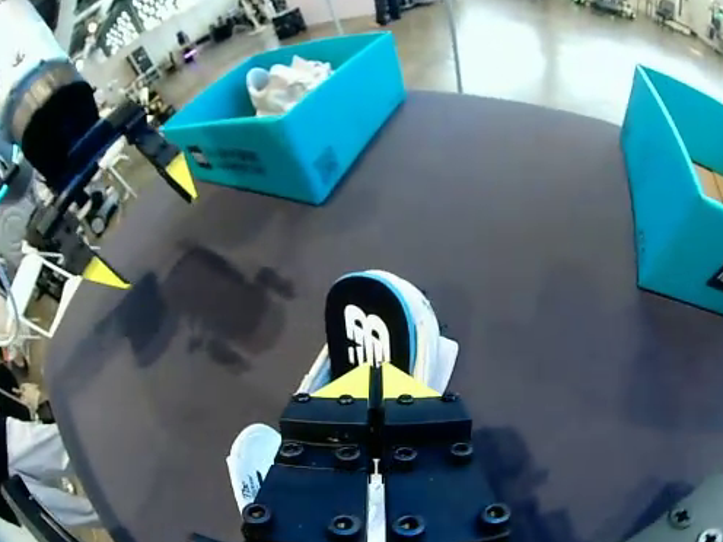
(1) Distance of the point at [210, 372] from the lens?
[A] 0.668 metres [B] 0.318 metres [C] 1.401 metres
Solution: B
(2) Please tell me the depth of the point at [478, 363] as seen from the camera.
[A] 0.445 metres [B] 0.252 metres [C] 0.786 metres
Solution: B
(3) Length of the straight line joining the point at [636, 206] and the point at [478, 363]?
[A] 0.288 metres [B] 0.134 metres
Solution: A
(4) the depth at the point at [541, 315]?
[A] 0.256 metres [B] 0.121 metres
Solution: A
